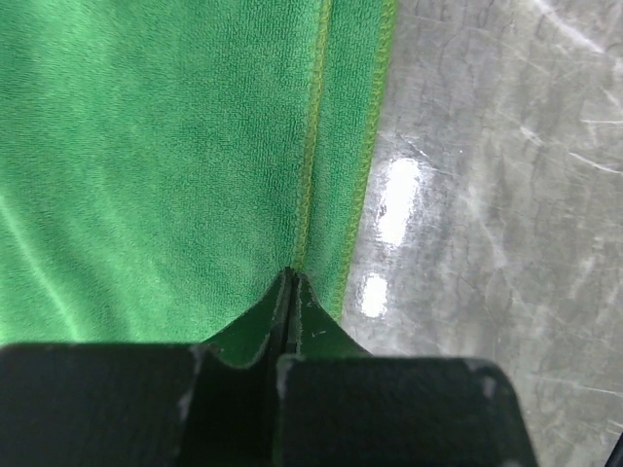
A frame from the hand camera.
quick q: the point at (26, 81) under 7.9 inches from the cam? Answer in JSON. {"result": true}
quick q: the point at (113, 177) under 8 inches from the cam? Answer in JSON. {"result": true}
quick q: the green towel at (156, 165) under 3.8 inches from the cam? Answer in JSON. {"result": false}
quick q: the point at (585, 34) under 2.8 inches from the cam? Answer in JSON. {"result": false}
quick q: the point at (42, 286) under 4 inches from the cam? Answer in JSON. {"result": false}
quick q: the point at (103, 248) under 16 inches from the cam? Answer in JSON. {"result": true}
